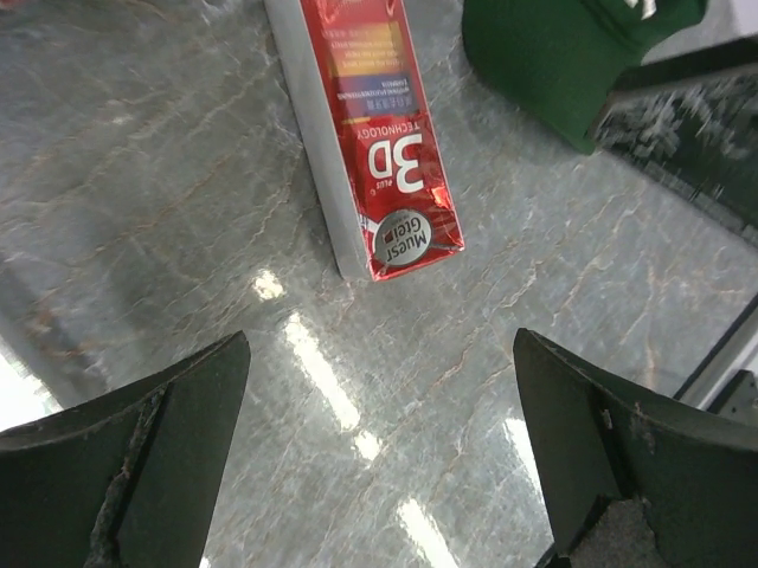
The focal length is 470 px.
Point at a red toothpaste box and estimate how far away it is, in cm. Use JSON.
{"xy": [346, 50], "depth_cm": 20.9}
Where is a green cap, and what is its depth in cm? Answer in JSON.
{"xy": [553, 56], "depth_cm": 28.4}
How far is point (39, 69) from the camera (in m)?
0.190
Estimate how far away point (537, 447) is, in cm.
12.7
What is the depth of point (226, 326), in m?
0.228
